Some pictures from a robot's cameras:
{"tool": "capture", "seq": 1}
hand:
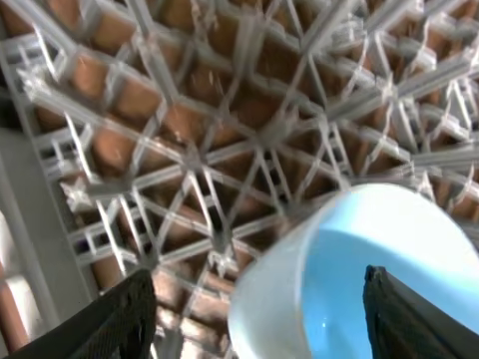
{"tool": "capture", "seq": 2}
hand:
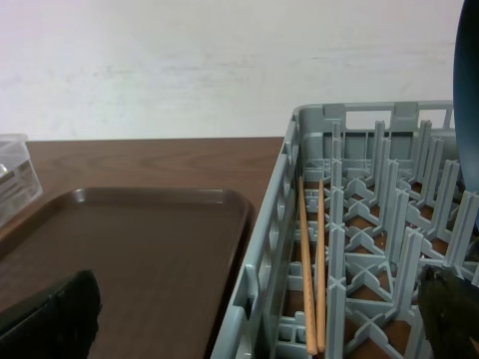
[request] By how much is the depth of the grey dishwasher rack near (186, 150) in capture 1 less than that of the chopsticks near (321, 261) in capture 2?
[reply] 3.3 inches
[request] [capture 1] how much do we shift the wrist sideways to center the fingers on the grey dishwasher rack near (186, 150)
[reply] 1.9 inches to the left
